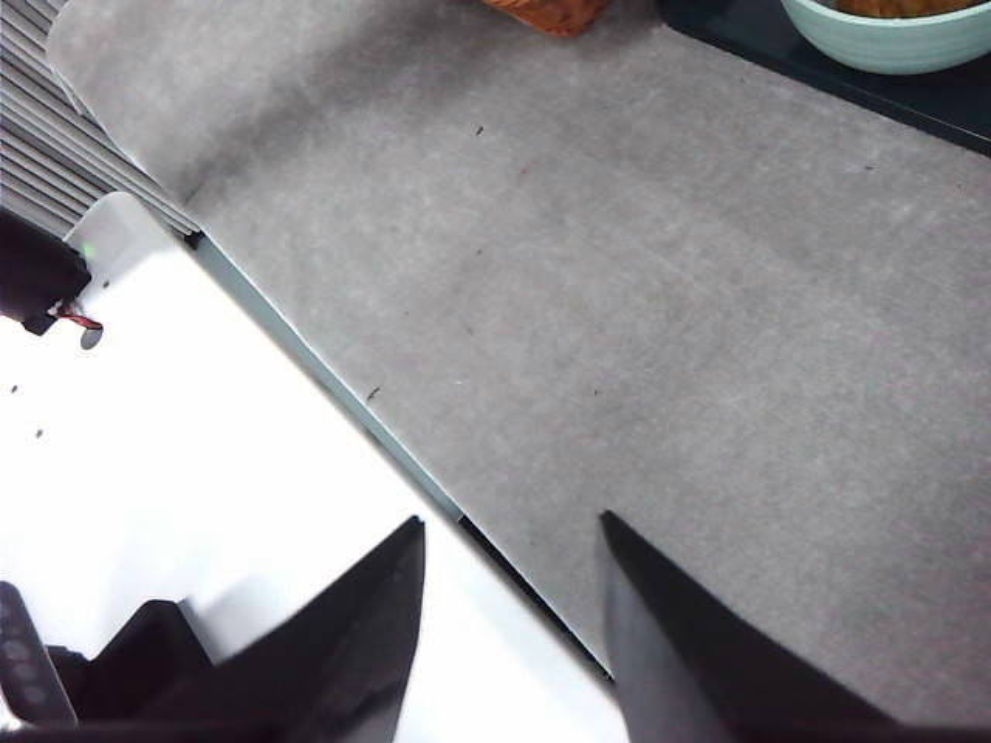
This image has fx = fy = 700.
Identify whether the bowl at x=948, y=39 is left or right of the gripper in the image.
right
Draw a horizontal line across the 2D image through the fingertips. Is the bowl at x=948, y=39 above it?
yes
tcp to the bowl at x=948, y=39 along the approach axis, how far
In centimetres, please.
~16.8 centimetres
